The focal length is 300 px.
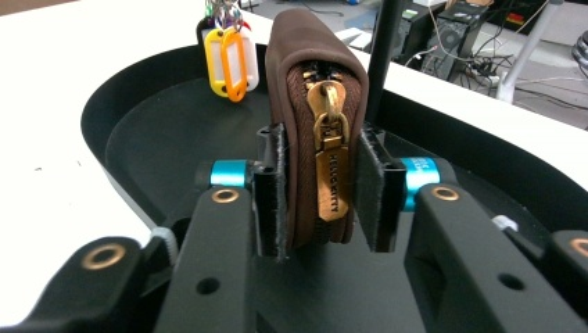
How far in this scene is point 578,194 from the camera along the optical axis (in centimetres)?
13.6

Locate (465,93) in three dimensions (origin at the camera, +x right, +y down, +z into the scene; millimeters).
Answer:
(163, -69, 284)

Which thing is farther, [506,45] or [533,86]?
[506,45]

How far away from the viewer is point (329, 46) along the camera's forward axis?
0.342 feet

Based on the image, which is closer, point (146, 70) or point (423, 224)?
point (423, 224)

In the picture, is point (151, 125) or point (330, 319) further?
point (151, 125)

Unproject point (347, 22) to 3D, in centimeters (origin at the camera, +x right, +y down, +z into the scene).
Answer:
(39.1, -104.1, 218.4)

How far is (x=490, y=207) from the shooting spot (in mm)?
162

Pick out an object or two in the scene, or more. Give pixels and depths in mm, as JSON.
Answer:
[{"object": "brown zipped pouch", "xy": [305, 63], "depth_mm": 102}]

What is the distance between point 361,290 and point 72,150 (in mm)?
193

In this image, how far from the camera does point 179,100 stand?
0.23 metres

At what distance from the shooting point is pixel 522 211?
0.518 feet

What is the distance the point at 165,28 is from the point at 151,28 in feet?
0.05

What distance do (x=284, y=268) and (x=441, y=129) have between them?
12.2 cm

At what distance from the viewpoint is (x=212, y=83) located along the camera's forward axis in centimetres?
21.0

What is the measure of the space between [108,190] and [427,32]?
1.53 meters

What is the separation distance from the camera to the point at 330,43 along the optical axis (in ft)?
0.35

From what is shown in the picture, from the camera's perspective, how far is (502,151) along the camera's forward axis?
0.16 metres
